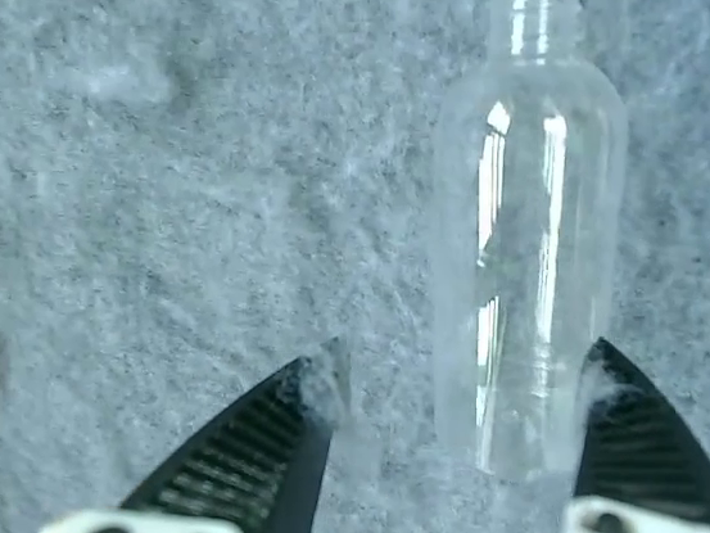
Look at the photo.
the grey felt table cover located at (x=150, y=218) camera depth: 17.7cm
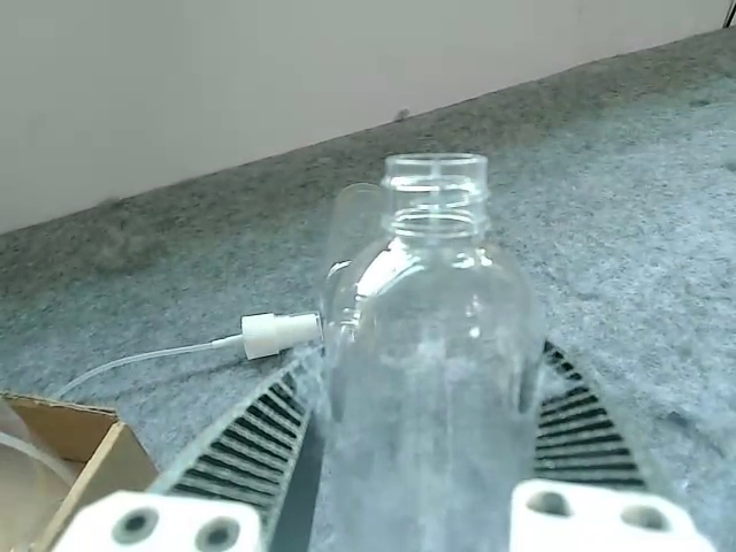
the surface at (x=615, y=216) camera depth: 33.4cm
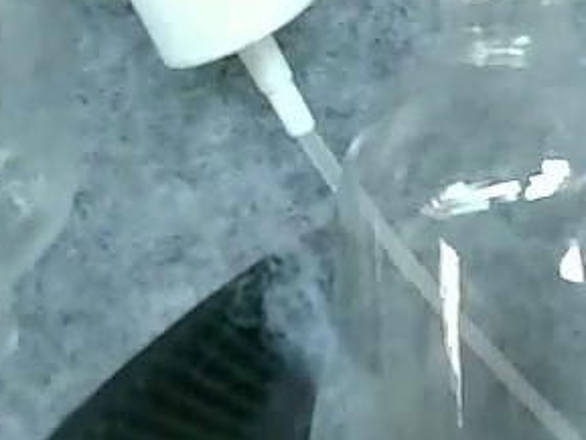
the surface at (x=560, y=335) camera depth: 12.9cm
